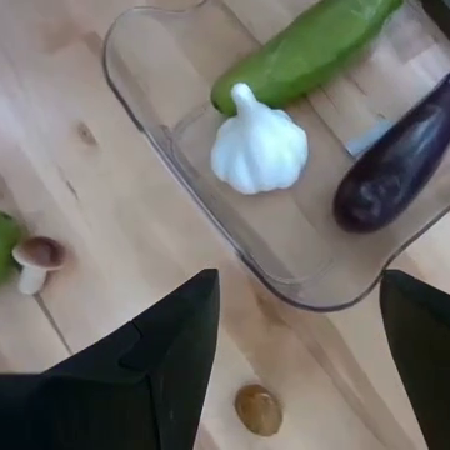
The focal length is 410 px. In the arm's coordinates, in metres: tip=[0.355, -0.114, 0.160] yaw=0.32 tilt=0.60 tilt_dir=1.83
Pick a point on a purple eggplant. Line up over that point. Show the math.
Purple eggplant: at (386, 179)
Where the gripper would land: (277, 311)
Error right in the picture ≈ 0.066 m
Error up in the picture ≈ 0.079 m
Picture right, in the arm's axes = (cos(yaw), sin(yaw)) = (cos(0.32), sin(0.32)) = (0.949, 0.315)
Picture up, in the arm's axes = (-sin(yaw), cos(yaw)) = (-0.315, 0.949)
Move = error right × picture right + error up × picture up = 0.066 × (0.949, 0.315) + 0.079 × (-0.315, 0.949) = (0.038, 0.096) m
Goal = tip + move = (0.355, -0.114) + (0.038, 0.096) = (0.393, -0.018) m
Length of the move = √(0.038² + 0.096²) = 0.103 m
Lined up before moving (within 0.02 m)? 0.103 ≥ 0.02, so no
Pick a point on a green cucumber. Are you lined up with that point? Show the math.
Green cucumber: at (316, 45)
Where the gripper would land: (277, 311)
Error right in the picture ≈ 0.023 m
Error up in the picture ≈ 0.166 m
Picture right, in the arm's axes = (cos(yaw), sin(yaw)) = (cos(0.32), sin(0.32)) = (0.949, 0.315)
Picture up, in the arm's axes = (-sin(yaw), cos(yaw)) = (-0.315, 0.949)
Move = error right × picture right + error up × picture up = 0.023 × (0.949, 0.315) + 0.166 × (-0.315, 0.949) = (-0.030, 0.165) m
Goal = tip + move = (0.355, -0.114) + (-0.030, 0.165) = (0.325, 0.051) m
Length of the move = √((-0.030)² + 0.165²) = 0.168 m
Lined up (within 0.02 m)? 0.168 ≥ 0.02, so no
